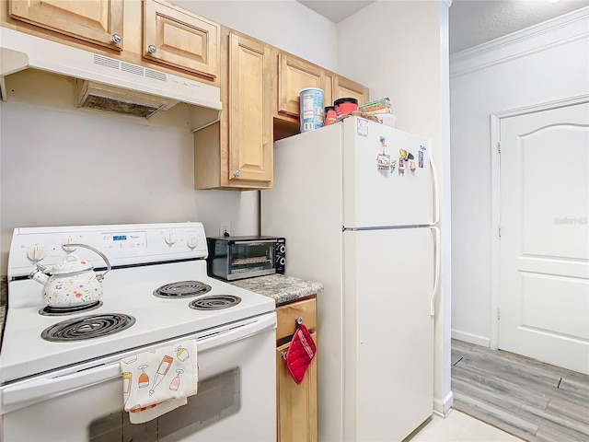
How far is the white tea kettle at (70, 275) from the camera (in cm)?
113.9
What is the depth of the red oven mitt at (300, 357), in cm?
145.1
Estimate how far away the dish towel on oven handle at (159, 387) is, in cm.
90.0
